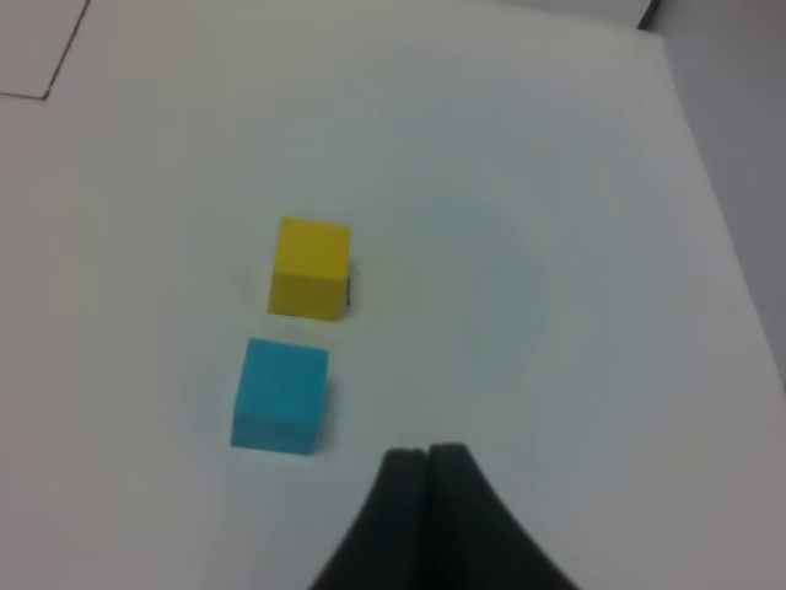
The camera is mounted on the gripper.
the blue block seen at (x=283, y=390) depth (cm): 35.4
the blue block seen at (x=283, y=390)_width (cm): 3.9
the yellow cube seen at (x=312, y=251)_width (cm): 3.9
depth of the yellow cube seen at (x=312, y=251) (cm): 40.5
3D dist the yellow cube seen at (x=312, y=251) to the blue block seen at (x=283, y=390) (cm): 8.6
